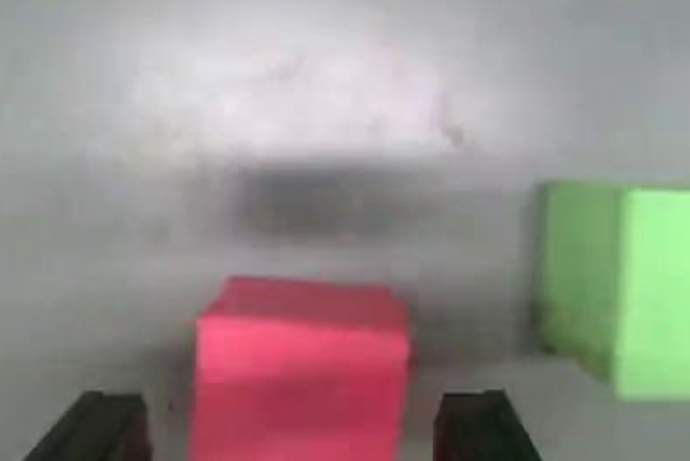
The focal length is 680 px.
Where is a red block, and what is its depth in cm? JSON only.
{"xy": [298, 399], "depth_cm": 19.4}
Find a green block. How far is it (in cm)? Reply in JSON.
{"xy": [682, 286], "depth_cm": 19.7}
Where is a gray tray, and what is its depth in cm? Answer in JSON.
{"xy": [301, 32], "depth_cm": 24.9}
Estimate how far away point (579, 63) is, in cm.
25.5
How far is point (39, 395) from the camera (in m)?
0.255
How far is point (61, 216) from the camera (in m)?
0.250
